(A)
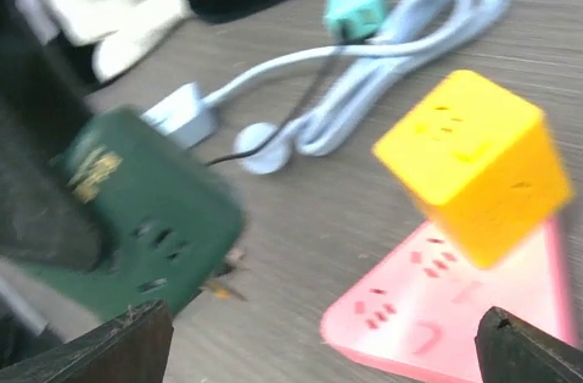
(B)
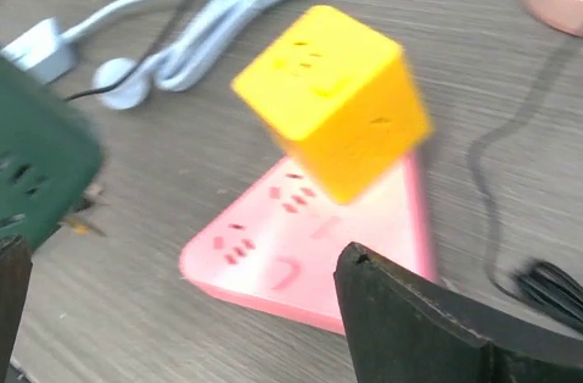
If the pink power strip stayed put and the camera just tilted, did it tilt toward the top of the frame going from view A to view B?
no
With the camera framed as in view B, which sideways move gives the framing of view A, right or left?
left
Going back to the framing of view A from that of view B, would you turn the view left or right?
left
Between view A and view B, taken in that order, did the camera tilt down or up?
down
